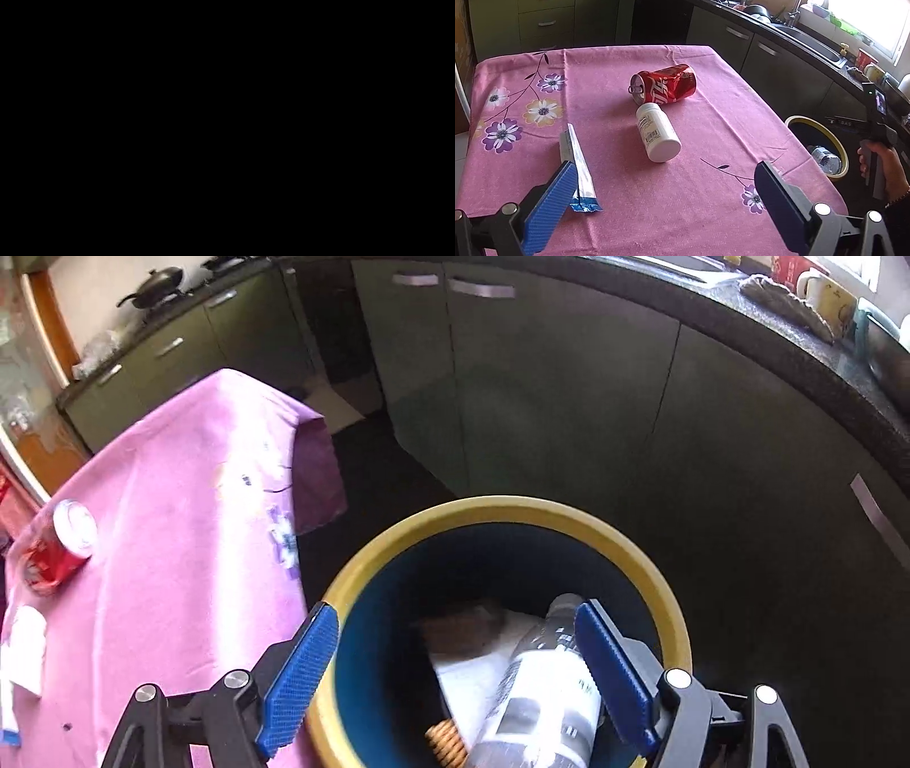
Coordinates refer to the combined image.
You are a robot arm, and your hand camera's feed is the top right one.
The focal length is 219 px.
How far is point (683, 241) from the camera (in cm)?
20.5
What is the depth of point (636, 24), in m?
1.546
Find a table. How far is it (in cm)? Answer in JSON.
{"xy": [703, 243], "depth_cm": 20.6}
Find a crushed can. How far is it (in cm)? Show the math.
Pixel: (663, 84)
Edge pixels: (628, 92), (696, 79)
Apparent span = sqrt((696 - 628)^2 + (92 - 79)^2) = 69 px
Real span ≈ 12.2 cm
Depth = focal length * real span / apparent span = 219 * 12.2 / 69 = 38.7 cm
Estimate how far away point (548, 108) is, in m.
0.329
